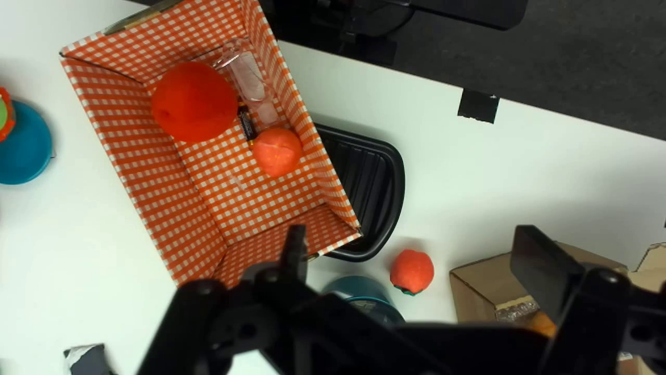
The point at (513, 314): less than 0.3 meters from camera? Answer in JSON.
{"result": false}
So how far away from us is the point at (496, 127) in this picture, in meters? Answer in JSON.
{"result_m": 0.494}
distance from camera to the point at (67, 263), in meters? Answer in JSON.
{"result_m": 0.478}
Under 2 meters from the camera, the point at (370, 52)? Answer in JSON.
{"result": true}
Range to the point at (314, 75), in meters? Answer in JSON.
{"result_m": 0.472}
The point at (449, 40) is how far from the camera, in meters? Answer in JSON.
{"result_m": 1.188}
